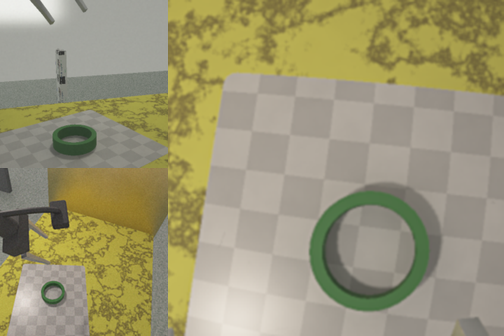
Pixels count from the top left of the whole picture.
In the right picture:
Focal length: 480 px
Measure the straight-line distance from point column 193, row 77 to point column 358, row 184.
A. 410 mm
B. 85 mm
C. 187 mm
C.
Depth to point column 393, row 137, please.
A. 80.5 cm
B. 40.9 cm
B.
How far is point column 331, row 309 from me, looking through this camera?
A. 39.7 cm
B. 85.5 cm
A.
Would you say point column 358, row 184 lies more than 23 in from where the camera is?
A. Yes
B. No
B.
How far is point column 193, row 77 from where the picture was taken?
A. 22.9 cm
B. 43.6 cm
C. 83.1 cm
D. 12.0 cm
B.
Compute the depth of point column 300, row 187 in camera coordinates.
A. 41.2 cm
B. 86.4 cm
A.
